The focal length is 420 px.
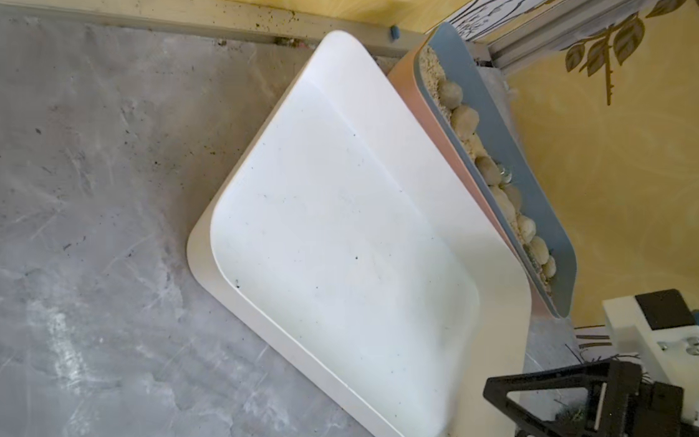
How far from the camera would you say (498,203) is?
1.282 feet

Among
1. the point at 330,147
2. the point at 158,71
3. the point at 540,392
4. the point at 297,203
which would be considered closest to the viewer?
the point at 158,71

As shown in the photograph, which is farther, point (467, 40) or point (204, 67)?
point (467, 40)

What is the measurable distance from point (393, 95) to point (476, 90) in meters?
0.133

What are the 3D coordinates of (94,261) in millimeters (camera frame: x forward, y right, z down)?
(172, -117, 18)

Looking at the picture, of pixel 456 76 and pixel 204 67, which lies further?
pixel 456 76

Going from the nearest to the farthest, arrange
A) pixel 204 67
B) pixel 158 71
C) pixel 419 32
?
pixel 158 71 → pixel 204 67 → pixel 419 32

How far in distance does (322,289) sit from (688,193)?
497mm

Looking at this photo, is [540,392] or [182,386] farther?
[540,392]

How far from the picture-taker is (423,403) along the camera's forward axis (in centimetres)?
32.2

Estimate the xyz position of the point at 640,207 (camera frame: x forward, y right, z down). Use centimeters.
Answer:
(59.7, 34.7, -0.9)

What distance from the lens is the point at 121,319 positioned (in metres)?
0.175

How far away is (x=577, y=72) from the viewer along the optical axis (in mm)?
603

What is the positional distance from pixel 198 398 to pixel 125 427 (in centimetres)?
3.7

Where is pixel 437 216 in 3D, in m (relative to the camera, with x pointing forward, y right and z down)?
(0.384, 0.071, 0.000)

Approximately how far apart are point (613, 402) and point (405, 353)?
4.86 inches

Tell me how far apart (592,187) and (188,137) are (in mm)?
563

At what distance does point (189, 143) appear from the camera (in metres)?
0.225

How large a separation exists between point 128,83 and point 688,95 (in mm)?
587

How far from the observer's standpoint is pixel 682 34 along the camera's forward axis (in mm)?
540

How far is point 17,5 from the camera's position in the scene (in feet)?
0.575

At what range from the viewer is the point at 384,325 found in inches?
12.19

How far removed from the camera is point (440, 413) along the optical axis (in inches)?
13.17
